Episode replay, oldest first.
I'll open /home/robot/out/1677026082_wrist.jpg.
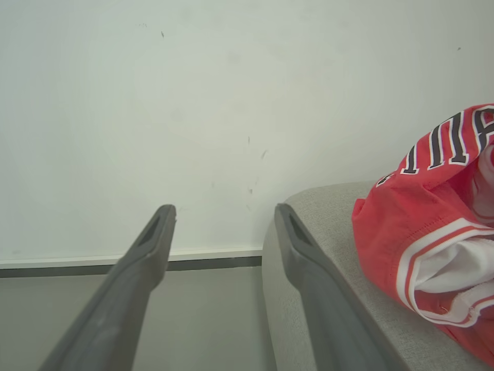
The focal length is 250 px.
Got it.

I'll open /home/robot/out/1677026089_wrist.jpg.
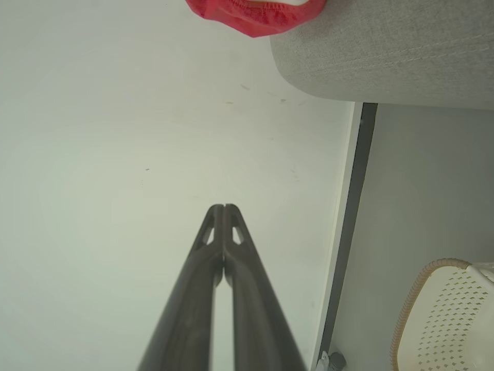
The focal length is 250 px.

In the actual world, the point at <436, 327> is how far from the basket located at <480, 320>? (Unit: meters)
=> 0.072 m
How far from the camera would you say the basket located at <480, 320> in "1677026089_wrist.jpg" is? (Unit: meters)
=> 0.425 m
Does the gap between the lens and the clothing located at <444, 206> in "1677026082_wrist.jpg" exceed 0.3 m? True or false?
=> False
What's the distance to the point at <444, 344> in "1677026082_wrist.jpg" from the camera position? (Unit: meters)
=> 0.206 m
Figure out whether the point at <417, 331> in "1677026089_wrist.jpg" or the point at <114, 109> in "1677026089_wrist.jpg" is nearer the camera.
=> The point at <417, 331> in "1677026089_wrist.jpg"
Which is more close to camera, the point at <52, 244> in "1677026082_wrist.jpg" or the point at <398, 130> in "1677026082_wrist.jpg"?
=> The point at <398, 130> in "1677026082_wrist.jpg"
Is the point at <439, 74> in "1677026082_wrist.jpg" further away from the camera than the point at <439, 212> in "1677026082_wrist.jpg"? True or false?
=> True
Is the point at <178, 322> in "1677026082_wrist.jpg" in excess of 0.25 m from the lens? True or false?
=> True
